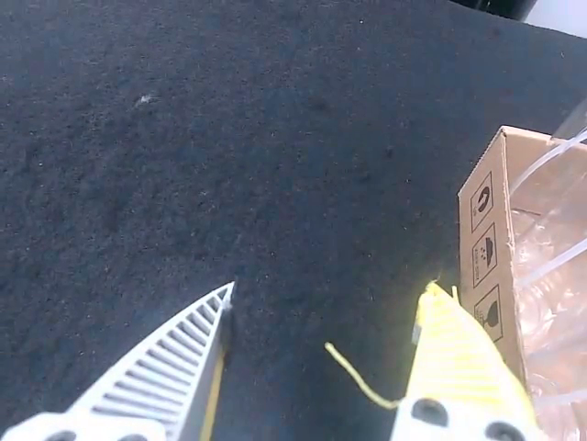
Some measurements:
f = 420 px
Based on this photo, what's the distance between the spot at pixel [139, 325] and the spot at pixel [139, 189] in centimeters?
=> 7.7
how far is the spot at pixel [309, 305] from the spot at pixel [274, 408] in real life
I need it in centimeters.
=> 4.9
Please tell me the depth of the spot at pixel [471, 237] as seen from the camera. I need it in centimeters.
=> 21.5
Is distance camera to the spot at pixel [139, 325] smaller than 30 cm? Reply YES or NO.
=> YES.
